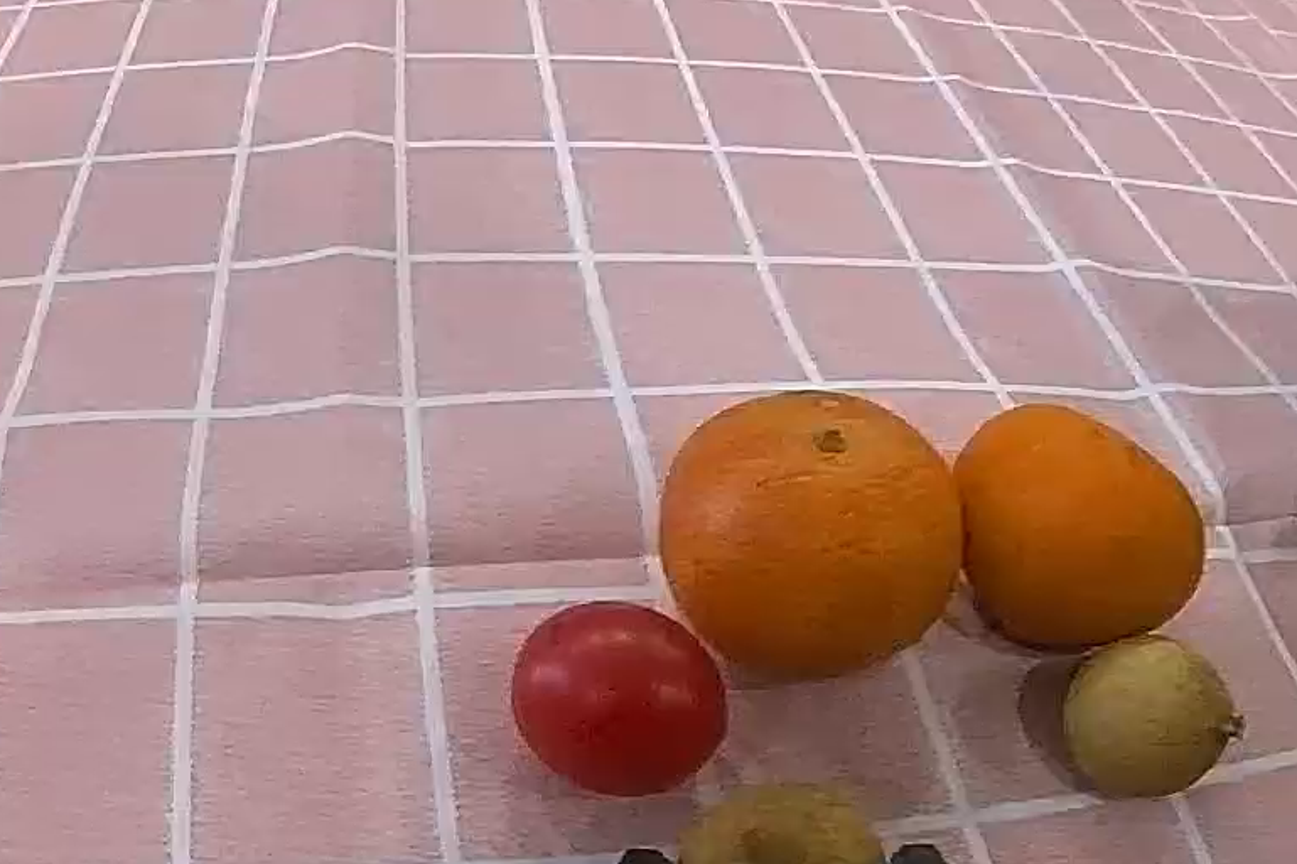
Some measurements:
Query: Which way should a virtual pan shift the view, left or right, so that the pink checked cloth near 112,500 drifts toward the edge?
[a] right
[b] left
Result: a
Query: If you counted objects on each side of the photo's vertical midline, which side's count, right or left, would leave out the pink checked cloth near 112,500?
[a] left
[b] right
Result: b
